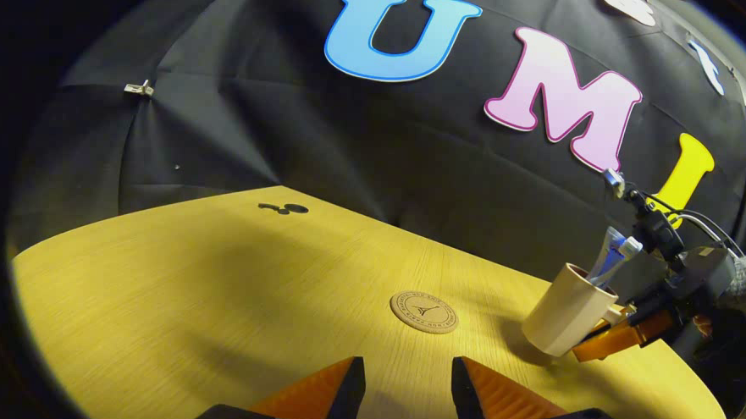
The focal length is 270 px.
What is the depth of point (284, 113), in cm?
53.2
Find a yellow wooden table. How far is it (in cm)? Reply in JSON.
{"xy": [195, 302], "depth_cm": 18.9}
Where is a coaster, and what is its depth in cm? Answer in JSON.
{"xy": [424, 311], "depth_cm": 33.9}
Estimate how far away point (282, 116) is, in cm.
53.5
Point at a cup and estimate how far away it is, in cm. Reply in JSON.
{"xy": [565, 322], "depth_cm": 26.4}
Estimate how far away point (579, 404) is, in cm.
22.0
